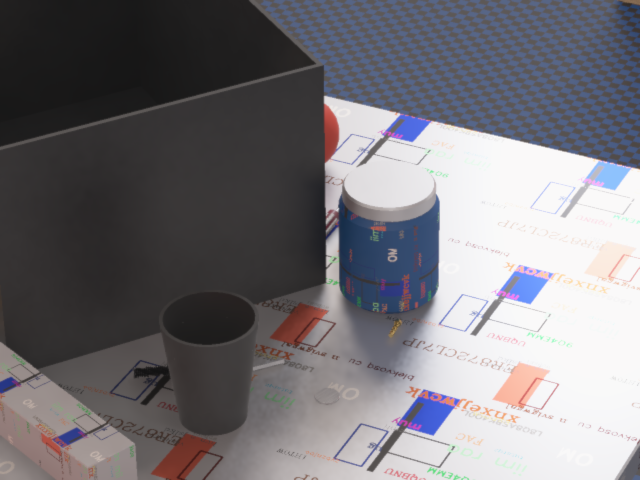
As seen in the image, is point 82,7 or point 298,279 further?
point 82,7

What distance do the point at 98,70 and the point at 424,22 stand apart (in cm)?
184.8

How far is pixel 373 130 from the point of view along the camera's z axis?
8.142 ft

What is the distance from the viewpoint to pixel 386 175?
2203 mm

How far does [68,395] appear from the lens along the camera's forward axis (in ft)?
6.76

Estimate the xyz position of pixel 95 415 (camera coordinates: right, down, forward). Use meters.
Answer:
(-0.179, 0.140, 2.036)

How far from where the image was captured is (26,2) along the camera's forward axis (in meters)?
2.44

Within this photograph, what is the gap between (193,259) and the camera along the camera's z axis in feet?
7.15

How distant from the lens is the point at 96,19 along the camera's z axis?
8.173 feet

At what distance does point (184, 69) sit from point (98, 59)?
0.12 metres

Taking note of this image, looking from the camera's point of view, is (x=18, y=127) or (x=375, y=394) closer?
(x=375, y=394)

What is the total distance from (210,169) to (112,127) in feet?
0.35

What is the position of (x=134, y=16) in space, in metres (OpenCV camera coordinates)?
(-0.182, -0.219, 2.510)

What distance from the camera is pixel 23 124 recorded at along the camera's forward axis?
8.181ft

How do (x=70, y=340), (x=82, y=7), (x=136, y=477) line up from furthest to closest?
(x=82, y=7) → (x=70, y=340) → (x=136, y=477)

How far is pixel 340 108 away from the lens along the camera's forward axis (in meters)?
2.52

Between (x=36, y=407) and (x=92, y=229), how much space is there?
162 mm
